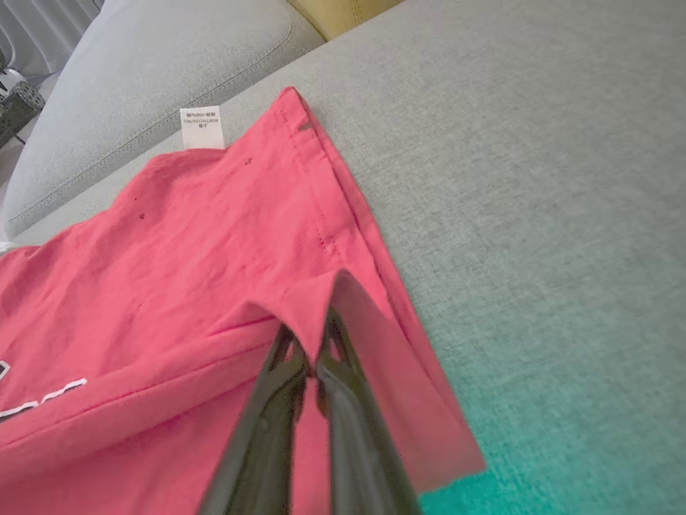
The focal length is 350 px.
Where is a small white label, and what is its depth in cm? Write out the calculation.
Position in the image: (203, 128)
Endpoints: (181, 130), (221, 127)
Size in the image = √((221 − 181)² + (130 − 127)²) = 40 px
Actual size ≈ 2.5 cm
Depth = focal length × actual size / size in the image = 350 × 2.5 / 40 = 21.9 cm
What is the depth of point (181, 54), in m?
0.477
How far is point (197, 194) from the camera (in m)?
0.200
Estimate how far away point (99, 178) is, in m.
0.475
